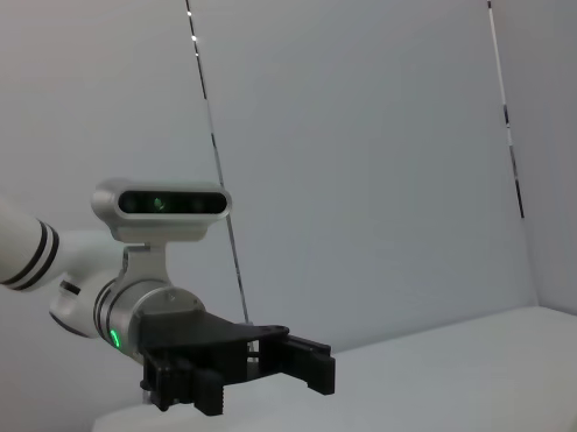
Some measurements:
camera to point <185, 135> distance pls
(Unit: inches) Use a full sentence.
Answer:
The distance from the camera to point <185, 135> is 33.6 inches.
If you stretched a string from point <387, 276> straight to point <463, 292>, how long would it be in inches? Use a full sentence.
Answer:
Going straight from point <387, 276> to point <463, 292> covers 4.5 inches.
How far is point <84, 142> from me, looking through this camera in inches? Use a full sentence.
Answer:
The depth of point <84, 142> is 32.7 inches.
